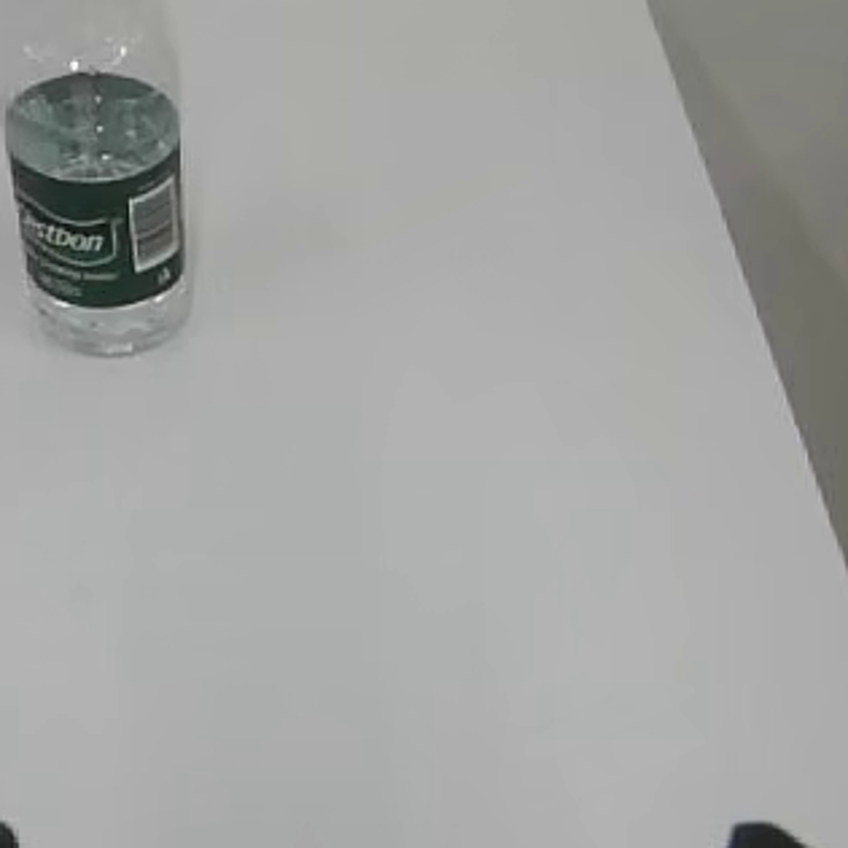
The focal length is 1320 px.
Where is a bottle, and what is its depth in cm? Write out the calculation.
Position in the image: (98, 181)
Edges: (12, 180), (181, 168)
Apparent size = sqrt((181 - 12)^2 + (180 - 168)^2) = 169 px
Actual size ≈ 5.3 cm
Distance from the camera = focal length * actual size / apparent size = 1320 * 5.3 / 169 = 41.4 cm
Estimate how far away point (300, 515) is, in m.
0.437
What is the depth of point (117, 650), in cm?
40.0
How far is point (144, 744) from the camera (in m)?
0.381
